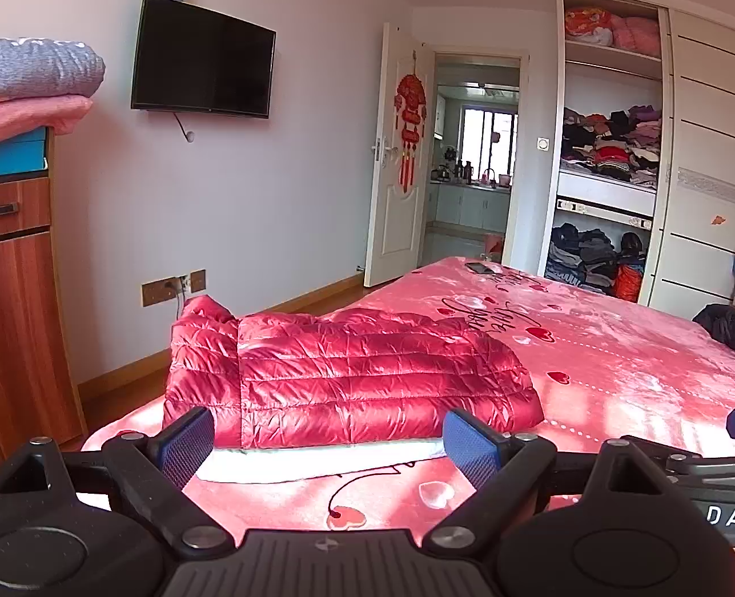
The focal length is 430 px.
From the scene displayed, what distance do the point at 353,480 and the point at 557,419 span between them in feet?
1.225

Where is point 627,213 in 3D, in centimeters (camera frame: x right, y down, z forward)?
(159.6, -52.3, 219.0)

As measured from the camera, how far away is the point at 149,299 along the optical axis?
1393 mm

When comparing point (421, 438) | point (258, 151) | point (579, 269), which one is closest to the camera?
point (421, 438)

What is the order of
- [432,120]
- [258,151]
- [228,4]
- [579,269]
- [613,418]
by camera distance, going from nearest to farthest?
1. [613,418]
2. [228,4]
3. [258,151]
4. [579,269]
5. [432,120]

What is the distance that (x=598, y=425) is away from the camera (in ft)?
2.040

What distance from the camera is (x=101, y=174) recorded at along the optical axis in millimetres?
1086

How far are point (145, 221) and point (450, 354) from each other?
119.3 centimetres

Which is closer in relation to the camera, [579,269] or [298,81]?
[298,81]

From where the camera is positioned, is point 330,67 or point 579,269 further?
point 579,269

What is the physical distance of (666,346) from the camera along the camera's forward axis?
102.0 cm

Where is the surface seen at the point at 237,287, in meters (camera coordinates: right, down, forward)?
(-0.573, -0.051, 1.811)

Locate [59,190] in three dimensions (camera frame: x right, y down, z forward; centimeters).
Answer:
(-88.8, -32.6, 95.9)

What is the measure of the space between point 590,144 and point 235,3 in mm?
2168

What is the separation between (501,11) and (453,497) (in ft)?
10.755

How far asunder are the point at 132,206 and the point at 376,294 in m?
0.858

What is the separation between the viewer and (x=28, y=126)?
58.0 cm

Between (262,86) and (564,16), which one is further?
(564,16)

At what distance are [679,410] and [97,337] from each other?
165.2 cm

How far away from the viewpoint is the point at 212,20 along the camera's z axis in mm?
1173

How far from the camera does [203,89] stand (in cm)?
125.4

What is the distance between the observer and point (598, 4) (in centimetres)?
191.0

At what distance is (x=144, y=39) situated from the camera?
0.968 m
